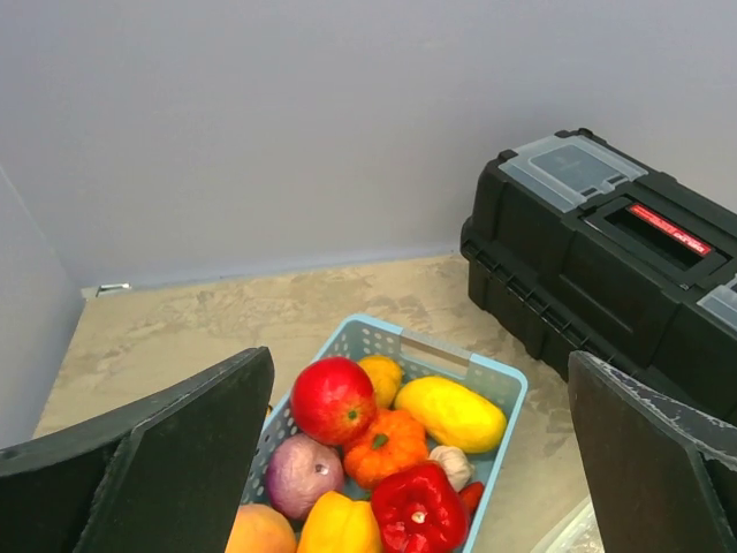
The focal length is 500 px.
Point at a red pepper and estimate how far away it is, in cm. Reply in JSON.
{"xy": [417, 504], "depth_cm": 38.7}
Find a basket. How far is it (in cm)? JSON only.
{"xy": [366, 336], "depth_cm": 55.7}
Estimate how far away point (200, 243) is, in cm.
68.1
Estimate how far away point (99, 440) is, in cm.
7.9
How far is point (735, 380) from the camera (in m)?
0.39
